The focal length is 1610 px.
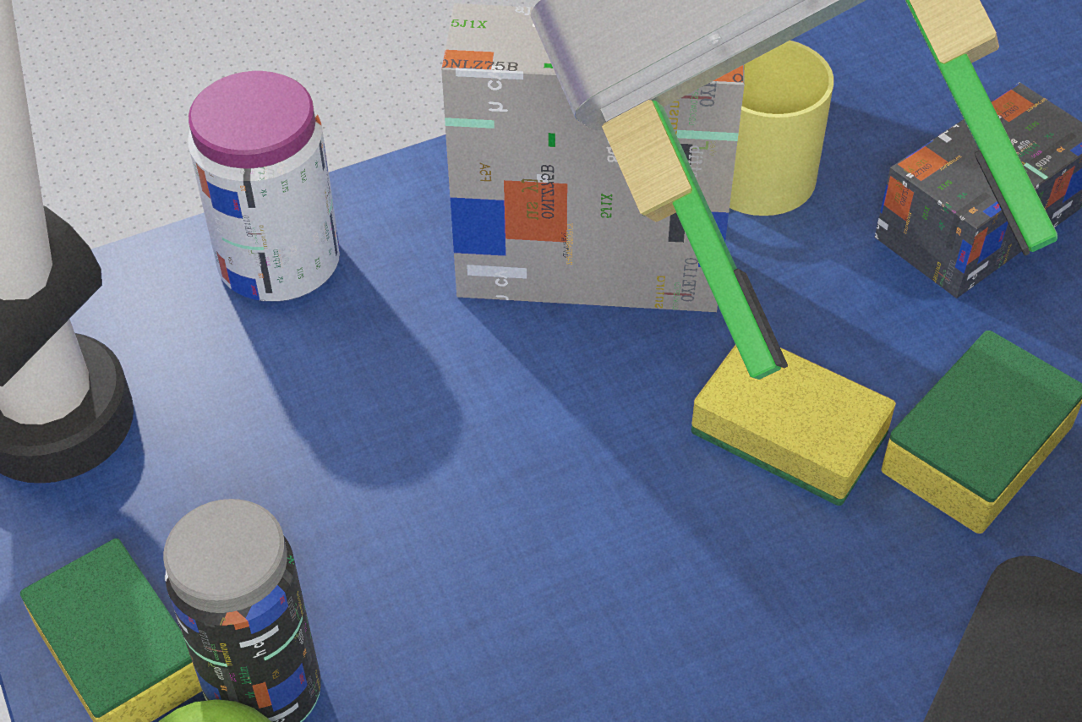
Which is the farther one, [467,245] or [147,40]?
[147,40]

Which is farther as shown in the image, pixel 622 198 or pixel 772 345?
pixel 622 198

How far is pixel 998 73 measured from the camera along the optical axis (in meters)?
1.173

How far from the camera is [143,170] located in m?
2.102

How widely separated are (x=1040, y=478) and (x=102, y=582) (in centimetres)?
53.6

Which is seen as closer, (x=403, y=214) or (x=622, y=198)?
(x=622, y=198)

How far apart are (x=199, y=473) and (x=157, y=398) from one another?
65 millimetres

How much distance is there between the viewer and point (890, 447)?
92.4 cm

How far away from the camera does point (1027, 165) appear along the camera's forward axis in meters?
1.018

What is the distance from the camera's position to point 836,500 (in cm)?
92.8

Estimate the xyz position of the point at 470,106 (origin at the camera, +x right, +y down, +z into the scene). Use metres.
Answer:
(-0.040, -0.144, 0.908)

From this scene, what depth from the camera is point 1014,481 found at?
0.909 m

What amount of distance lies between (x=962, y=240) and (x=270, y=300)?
437mm

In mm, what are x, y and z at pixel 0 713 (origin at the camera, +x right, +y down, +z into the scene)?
(-540, 353, 1605)

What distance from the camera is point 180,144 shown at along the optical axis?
213.3 cm

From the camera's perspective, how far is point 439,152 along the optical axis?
112.2cm

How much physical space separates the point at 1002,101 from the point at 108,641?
0.655 m
